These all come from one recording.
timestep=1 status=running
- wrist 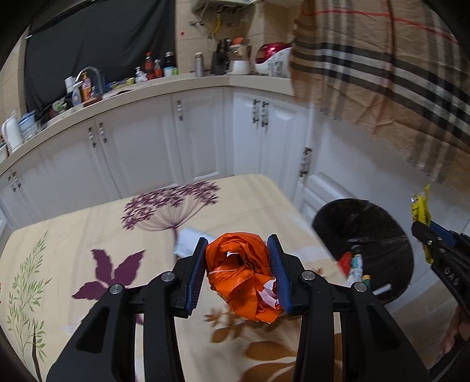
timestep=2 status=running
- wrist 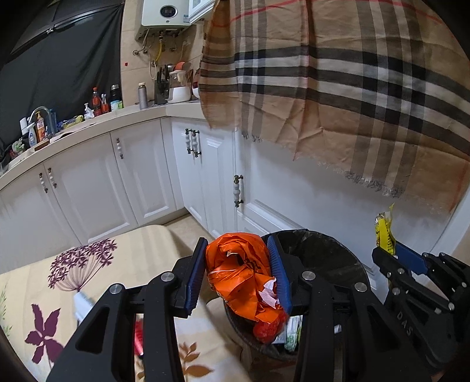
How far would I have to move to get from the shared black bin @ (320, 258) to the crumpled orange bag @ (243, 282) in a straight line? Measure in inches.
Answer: 13.7 in
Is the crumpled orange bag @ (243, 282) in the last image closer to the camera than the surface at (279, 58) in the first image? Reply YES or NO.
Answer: YES
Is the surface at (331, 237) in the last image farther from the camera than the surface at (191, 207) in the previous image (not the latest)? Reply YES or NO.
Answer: YES
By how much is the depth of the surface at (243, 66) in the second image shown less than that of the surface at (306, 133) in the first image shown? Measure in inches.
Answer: 9.5 in
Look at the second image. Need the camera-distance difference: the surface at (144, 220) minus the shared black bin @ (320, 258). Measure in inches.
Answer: 28.1 in
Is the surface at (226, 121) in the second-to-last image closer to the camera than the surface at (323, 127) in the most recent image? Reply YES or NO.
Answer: NO
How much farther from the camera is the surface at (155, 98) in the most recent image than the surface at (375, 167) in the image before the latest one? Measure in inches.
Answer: 30.6 in
